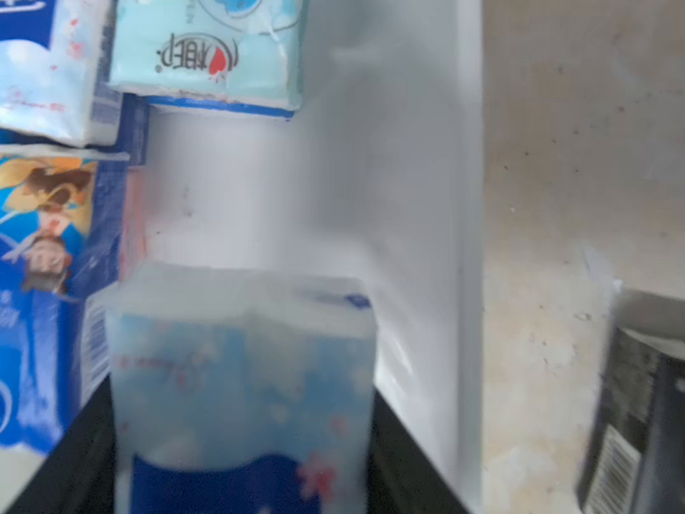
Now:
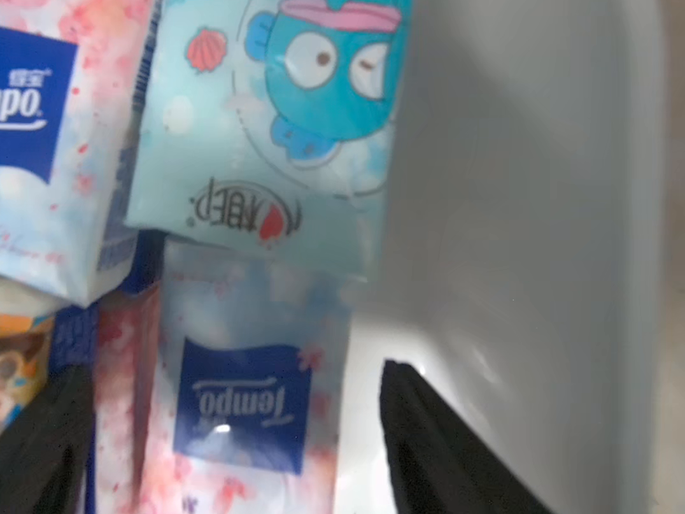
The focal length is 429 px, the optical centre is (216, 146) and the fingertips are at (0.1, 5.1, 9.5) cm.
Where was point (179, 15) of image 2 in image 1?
out of view
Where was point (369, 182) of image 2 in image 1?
[284, 21]
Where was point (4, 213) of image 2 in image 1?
[16, 76]
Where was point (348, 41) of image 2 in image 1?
out of view
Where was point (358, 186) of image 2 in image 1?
[276, 24]
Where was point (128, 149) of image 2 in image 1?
[108, 27]
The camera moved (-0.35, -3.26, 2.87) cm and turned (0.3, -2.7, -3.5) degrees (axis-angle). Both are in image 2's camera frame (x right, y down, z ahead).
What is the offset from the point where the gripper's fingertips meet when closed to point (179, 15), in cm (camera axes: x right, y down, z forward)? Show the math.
In image 1: out of view, so can't triangulate
Estimated depth ≈ 8.4 cm
Right of the camera ≈ -0.7 cm
Down from the camera ≈ -2.4 cm
From the fingertips = (right, down, depth) - fingertips = (-0.7, -2.4, 8.4) - (0.1, 5.1, 9.5) = (-0.8, -7.5, -1.1) cm
Would closing now pinch that exact spot? no
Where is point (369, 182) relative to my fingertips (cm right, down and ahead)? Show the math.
In image 1: (284, 21)
Lens distortion: small, but non-square pixels can throw off triangulation
Estimated depth ≈ 7.6 cm
Right of the camera = (x - centre x) · depth / focal length = (369 - 216) · 7.6 / 429 = 2.7 cm
Down from the camera = (y - centre y) · depth / focal length = (182 - 146) · 7.6 / 429 = 0.6 cm
From the fingertips = (right, down, depth) - fingertips = (2.7, 0.6, 7.6) - (0.1, 5.1, 9.5) = (2.6, -4.5, -1.9) cm
Would closing now pinch that exact spot? no
